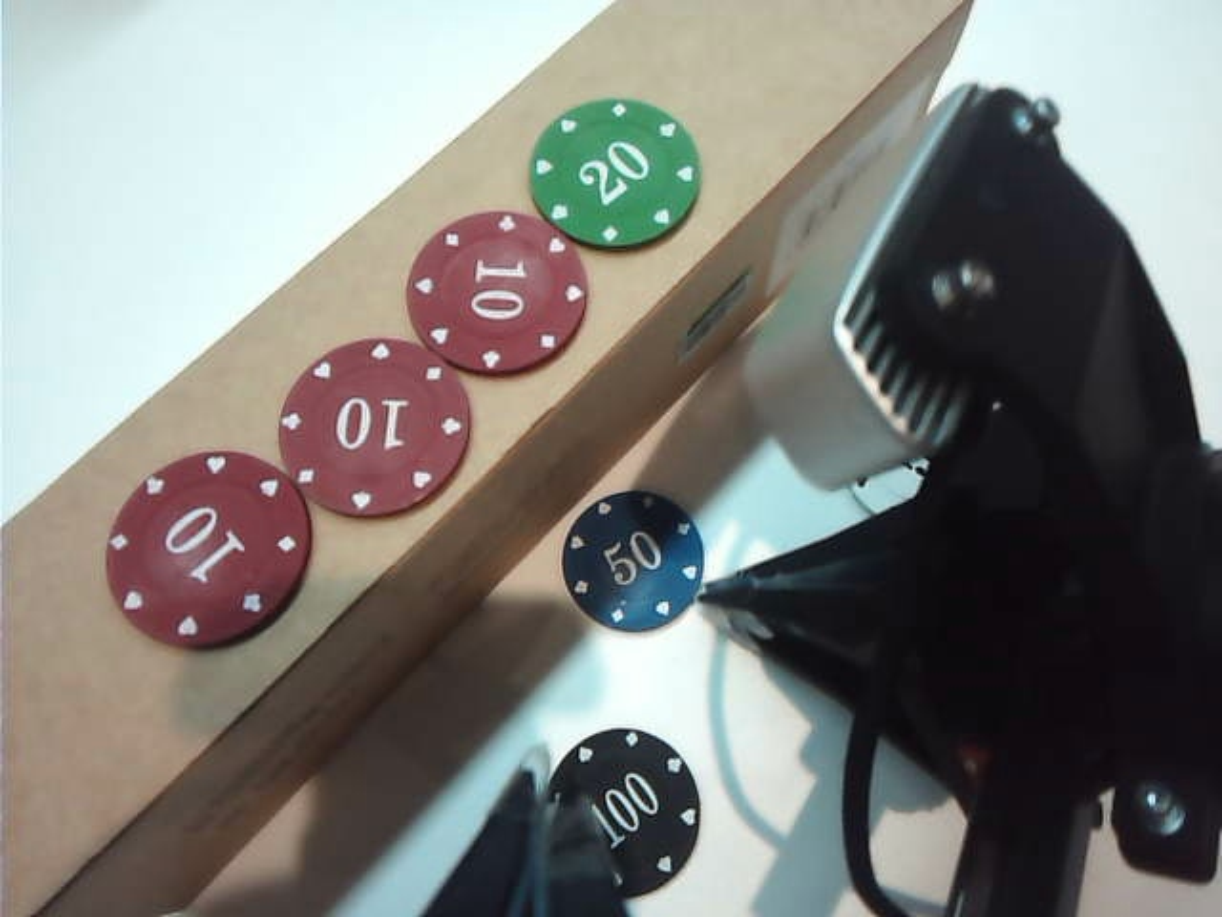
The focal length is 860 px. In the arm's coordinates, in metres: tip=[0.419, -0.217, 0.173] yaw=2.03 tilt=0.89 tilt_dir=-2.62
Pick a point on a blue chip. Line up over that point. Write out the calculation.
Blue chip: pixel (634, 553)
Where the gripper would land: (627, 811)
Error right in the picture ~ 0.002 m
Error up in the picture ~ 0.065 m
Picture right, in the arm's axes = (cos(yaw), sin(yaw)) = (cos(2.03), sin(2.03)) = (-0.443, 0.896)
Picture up, in the arm's axes = (-sin(yaw), cos(yaw)) = (-0.896, -0.443)
Move = error right * picture right + error up * picture up = 0.002 * (-0.443, 0.896) + 0.065 * (-0.896, -0.443) = (-0.059, -0.027) m
Goal = tip + move = (0.419, -0.217) + (-0.059, -0.027) = (0.360, -0.244) m
Distance to move = sqrt((-0.059)**2 + (-0.027)**2) = 0.065 m
Lined up before the move (within 0.02 m)? 0.065 >= 0.02, so no
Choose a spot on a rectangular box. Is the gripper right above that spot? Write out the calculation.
Rectangular box: pixel (146, 749)
Where the gripper would land: (627, 811)
Error right in the picture ~ -0.082 m
Error up in the picture ~ 0.009 m
Picture right, in the arm's axes = (cos(yaw), sin(yaw)) = (cos(2.03), sin(2.03)) = (-0.443, 0.896)
Picture up, in the arm's axes = (-sin(yaw), cos(yaw)) = (-0.896, -0.443)
Move = error right * picture right + error up * picture up = -0.082 * (-0.443, 0.896) + 0.009 * (-0.896, -0.443) = (0.028, -0.077) m
Goal = tip + move = (0.419, -0.217) + (0.028, -0.077) = (0.447, -0.294) m
Distance to move = sqrt(0.028**2 + (-0.077)**2) = 0.082 m
Lined up (within 0.02 m)? 0.082 >= 0.02, so no
